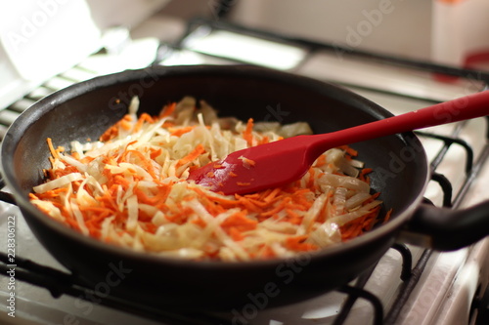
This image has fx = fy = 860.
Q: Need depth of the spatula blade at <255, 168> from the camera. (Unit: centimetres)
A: Its depth is about 53.4 cm.
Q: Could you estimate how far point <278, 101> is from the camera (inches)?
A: 23.9 in.
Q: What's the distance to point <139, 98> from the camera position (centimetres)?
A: Maybe 60.4 cm.
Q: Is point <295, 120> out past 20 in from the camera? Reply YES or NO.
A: YES
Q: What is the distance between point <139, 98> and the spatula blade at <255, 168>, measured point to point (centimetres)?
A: Approximately 11.7 cm.
